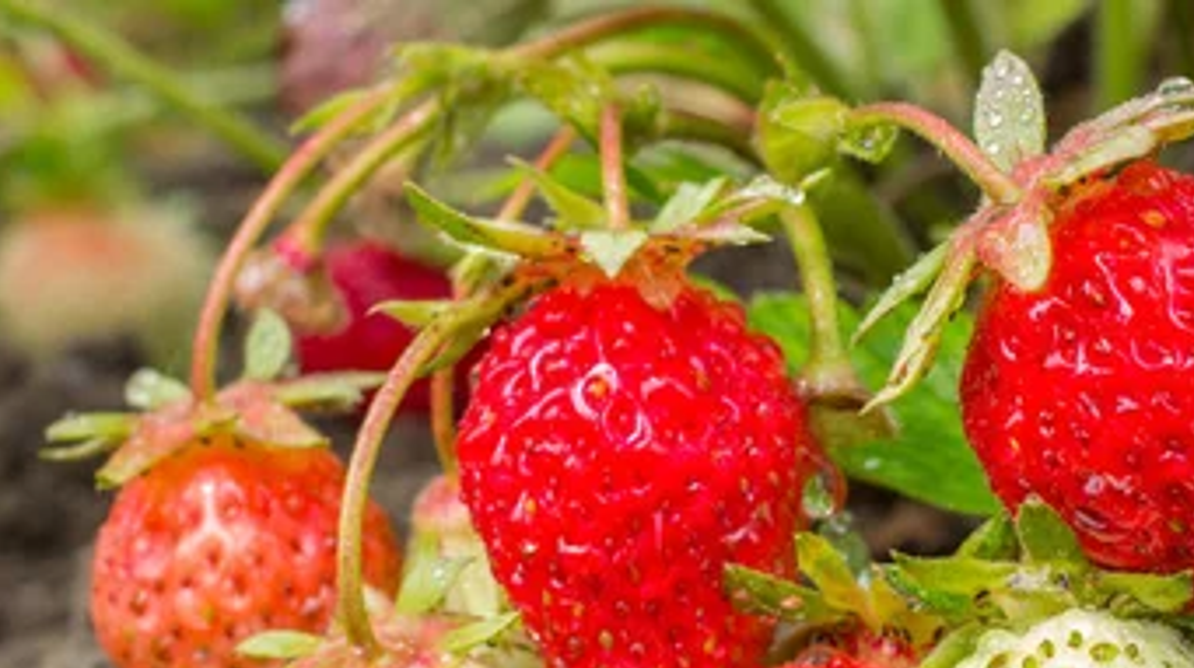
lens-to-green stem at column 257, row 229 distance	372 millimetres
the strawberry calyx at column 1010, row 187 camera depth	327 millimetres
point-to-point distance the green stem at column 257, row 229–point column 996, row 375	80 millimetres
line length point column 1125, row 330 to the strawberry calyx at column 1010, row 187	15 millimetres
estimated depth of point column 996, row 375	329 millimetres
